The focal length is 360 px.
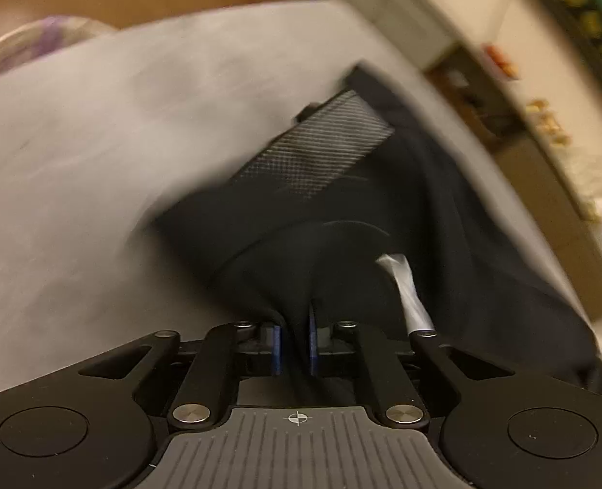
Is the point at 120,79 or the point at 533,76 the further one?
the point at 533,76

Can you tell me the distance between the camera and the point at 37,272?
0.15 meters

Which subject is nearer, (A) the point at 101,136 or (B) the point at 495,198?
(A) the point at 101,136

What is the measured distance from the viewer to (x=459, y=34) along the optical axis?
4.005 ft

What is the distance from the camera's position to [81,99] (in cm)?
19.6

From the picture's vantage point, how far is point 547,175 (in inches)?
52.08

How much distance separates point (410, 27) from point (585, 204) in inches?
49.03

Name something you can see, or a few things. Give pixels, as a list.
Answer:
- pale tag (406, 290)
- black garment (343, 222)

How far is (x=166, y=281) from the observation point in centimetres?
18.8

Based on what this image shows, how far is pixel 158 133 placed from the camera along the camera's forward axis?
8.75 inches

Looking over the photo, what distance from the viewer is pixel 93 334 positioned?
0.507 feet

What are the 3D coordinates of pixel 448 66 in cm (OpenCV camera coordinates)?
(69.3, -82.4, 144.6)

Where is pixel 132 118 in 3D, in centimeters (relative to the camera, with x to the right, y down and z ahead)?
(-11.4, -8.4, 21.5)

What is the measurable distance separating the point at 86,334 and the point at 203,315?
6.6 centimetres

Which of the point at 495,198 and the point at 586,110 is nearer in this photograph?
the point at 495,198

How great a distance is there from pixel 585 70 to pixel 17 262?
81.45 inches

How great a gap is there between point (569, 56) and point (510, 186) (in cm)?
77.1

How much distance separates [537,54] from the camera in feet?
4.33
